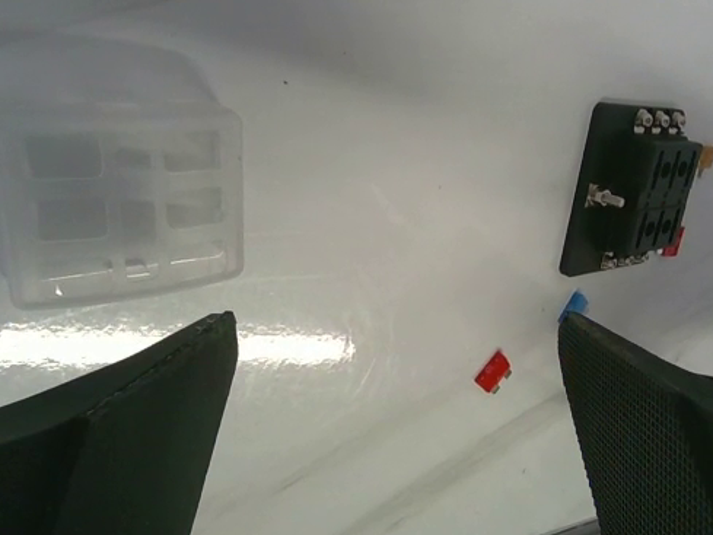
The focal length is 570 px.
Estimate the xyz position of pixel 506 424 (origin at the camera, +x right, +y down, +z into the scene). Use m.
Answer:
(0.081, 0.085, 0.304)

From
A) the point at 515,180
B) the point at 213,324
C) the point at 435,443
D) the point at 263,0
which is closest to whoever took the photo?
the point at 213,324

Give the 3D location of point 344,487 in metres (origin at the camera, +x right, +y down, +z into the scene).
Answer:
(-0.005, 0.098, 0.257)

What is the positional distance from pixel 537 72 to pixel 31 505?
0.220m

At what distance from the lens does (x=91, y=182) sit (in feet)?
0.524

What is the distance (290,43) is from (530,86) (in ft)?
0.349

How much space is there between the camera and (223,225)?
0.183 metres

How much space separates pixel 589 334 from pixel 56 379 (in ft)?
0.493

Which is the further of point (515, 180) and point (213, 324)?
point (515, 180)

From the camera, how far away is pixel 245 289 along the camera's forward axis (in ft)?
0.642

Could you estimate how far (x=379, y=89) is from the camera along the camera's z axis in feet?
0.635

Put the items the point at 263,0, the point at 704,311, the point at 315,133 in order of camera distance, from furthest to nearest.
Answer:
the point at 704,311
the point at 315,133
the point at 263,0

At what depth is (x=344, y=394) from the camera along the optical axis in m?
0.236

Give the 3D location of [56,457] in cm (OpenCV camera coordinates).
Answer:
(-3.9, 2.4, 7.7)

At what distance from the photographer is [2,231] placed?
15.4 centimetres

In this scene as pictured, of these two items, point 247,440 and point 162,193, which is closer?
point 162,193

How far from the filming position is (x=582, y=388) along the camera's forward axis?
0.129 metres

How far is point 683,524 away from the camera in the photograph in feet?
0.282

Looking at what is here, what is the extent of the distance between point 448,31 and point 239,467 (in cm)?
17.9

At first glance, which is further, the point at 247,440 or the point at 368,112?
the point at 247,440

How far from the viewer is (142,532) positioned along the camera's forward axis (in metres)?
0.101

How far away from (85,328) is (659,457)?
0.506 feet

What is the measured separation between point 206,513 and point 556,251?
19.2cm
